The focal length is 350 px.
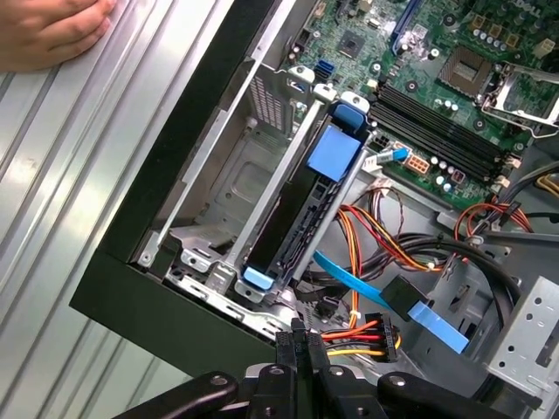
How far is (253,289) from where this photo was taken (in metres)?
0.20

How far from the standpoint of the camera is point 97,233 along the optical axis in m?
0.36

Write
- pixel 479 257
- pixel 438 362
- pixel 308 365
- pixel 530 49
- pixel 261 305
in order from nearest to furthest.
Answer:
pixel 308 365 → pixel 261 305 → pixel 479 257 → pixel 438 362 → pixel 530 49

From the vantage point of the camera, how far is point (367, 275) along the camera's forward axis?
28.1 cm

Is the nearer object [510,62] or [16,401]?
[510,62]

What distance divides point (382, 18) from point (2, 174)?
420 mm

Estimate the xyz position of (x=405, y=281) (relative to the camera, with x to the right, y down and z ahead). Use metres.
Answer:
(0.055, 0.029, 0.150)

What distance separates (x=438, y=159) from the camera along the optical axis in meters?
0.33

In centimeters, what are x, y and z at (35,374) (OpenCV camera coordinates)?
(-25.7, 16.9, 36.0)

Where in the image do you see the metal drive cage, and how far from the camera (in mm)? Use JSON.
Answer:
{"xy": [210, 201], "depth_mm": 349}

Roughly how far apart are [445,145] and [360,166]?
169 millimetres

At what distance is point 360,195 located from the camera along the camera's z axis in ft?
1.13

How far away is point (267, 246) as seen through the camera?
20.0 cm

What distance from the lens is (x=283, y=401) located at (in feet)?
0.29

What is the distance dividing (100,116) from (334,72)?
0.24m

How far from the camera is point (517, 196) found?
0.34 m

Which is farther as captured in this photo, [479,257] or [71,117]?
[71,117]

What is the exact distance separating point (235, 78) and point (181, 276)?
11.1cm

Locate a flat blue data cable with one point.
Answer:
(349, 277)
